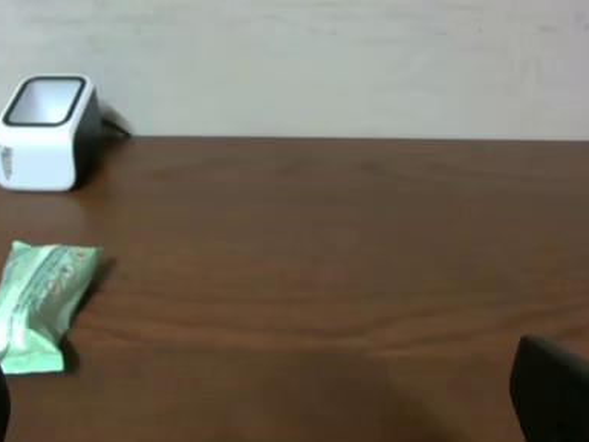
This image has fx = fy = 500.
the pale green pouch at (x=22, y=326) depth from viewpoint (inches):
11.2
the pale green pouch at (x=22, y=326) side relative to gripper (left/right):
left
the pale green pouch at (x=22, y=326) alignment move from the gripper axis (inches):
left 5.1, down 4.2
